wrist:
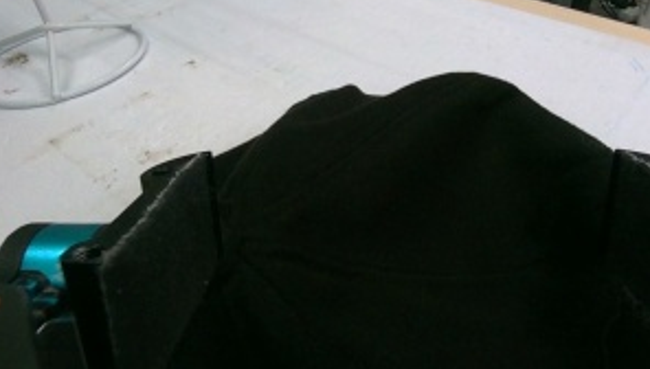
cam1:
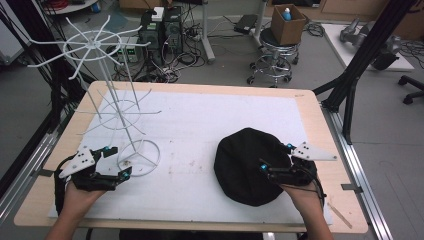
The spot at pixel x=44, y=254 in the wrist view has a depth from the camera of 8 cm.
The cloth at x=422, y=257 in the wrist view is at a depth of 18 cm.
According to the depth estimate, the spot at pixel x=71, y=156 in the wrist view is 31 cm from the camera.
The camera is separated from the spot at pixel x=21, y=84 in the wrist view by 39 cm.
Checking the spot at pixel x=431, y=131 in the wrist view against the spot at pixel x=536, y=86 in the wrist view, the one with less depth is the spot at pixel x=431, y=131 in the wrist view.
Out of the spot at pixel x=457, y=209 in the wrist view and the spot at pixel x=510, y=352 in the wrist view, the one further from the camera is the spot at pixel x=457, y=209 in the wrist view.
